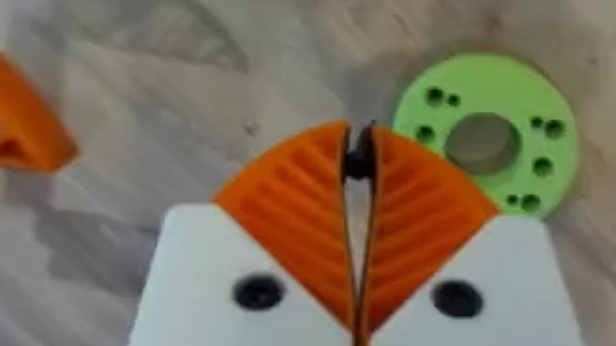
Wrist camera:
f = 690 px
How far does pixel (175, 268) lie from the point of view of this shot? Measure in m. around 0.125 metres
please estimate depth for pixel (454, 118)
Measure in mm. around 323 millimetres
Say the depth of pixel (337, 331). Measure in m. around 0.111 metres
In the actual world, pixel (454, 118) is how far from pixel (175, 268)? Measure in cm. around 22.2 centimetres
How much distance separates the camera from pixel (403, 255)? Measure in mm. around 132 millimetres
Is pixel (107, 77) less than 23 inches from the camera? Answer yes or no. yes
